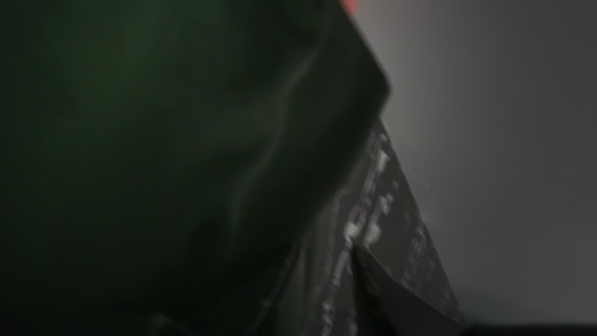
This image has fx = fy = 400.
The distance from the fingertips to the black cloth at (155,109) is 8 cm.
